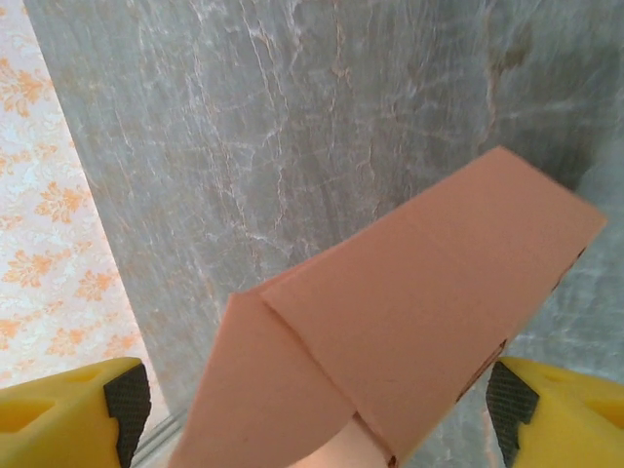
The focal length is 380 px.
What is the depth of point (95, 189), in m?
0.48
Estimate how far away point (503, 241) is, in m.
0.10
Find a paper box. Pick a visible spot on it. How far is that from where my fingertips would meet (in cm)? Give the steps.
Where the fingertips would meet: at (317, 374), depth ≈ 9.3 cm
Paper box: at (419, 292), depth ≈ 9.1 cm
Forward = object depth - fingertip depth = 9.1 - 9.3 = -0.2 cm
Right of the fingertips ≈ 2.4 cm
Down from the fingertips ≈ -2.0 cm
Total distance = √(forward² + right² + down²) = √((-0.2)² + 2.4² + (-2.0)²) = 3.1 cm
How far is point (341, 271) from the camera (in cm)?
9.2
